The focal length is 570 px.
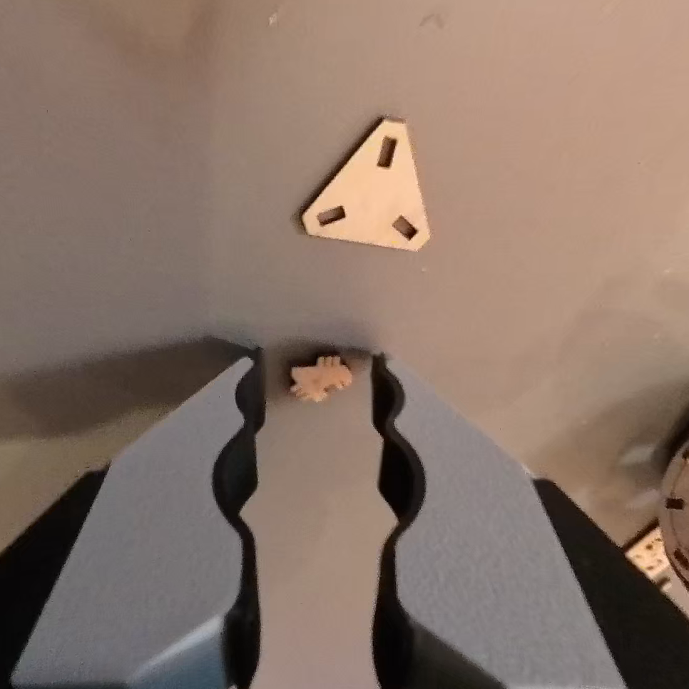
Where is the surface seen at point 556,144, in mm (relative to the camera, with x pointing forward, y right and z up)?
(134, 46, 42)

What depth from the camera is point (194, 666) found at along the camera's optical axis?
0.206ft

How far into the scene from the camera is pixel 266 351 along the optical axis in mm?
155

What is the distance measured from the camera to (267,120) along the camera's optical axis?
0.123 meters

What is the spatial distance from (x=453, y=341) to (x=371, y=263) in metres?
0.034

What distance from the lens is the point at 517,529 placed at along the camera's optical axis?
0.269 ft

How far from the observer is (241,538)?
0.256 feet

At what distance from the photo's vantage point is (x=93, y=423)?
16.0 centimetres

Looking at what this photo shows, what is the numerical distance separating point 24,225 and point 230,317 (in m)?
0.050

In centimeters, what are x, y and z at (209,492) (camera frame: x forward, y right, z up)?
(8.7, -2.1, -2.4)

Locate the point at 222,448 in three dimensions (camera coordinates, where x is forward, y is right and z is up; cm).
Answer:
(9.7, -2.1, -1.9)

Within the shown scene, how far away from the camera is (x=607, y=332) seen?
0.166m

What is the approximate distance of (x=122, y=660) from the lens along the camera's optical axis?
2.38 inches

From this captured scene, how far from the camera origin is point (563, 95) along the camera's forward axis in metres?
0.129
